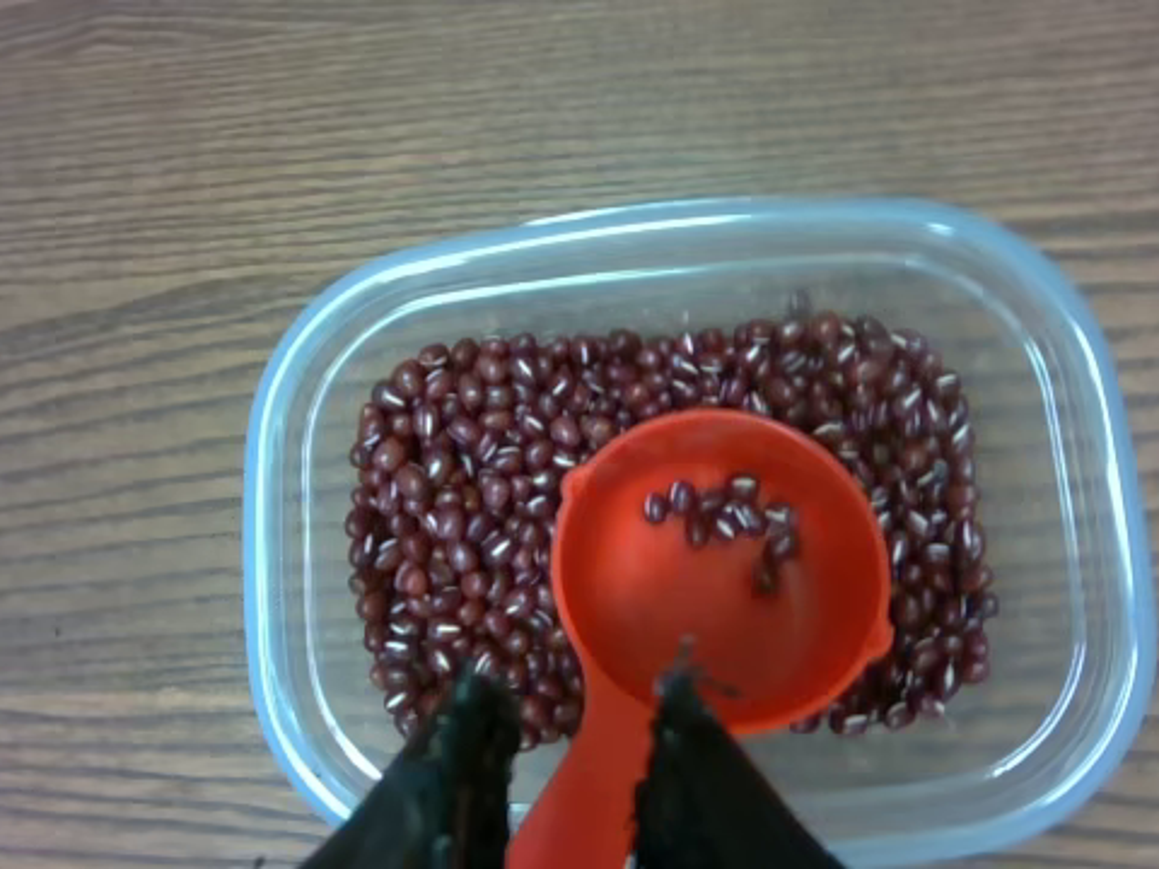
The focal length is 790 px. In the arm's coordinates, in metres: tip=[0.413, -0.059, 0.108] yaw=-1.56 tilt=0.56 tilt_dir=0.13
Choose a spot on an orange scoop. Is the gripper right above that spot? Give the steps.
Orange scoop: pixel (653, 592)
Spot straight below the gripper: (613, 649)
Offset right in the picture ~ 0.008 m
Offset up in the picture ~ 0.010 m
Picture right, in the arm's axes = (cos(yaw), sin(yaw)) = (cos(-1.56), sin(-1.56)) = (0.011, -1.000)
Picture up, in the arm's axes = (-sin(yaw), cos(yaw)) = (1.000, 0.011)
Move = offset right * picture right + offset up * picture up = 0.008 * (0.011, -1.000) + 0.010 * (1.000, 0.011) = (0.010, -0.008) m
Target = tip + move = (0.413, -0.059) + (0.010, -0.008) = (0.423, -0.067) m
Length of the move = sqrt(0.010**2 + (-0.008)**2) = 0.013 m
Lined up (within 0.02 m)? 0.013 < 0.02, so yes
